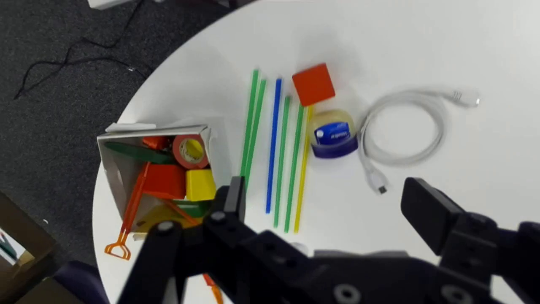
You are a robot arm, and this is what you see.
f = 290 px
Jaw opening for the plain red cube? About 0.051 metres
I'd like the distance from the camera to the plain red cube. About 0.409 metres
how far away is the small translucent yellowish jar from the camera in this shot About 0.433 metres
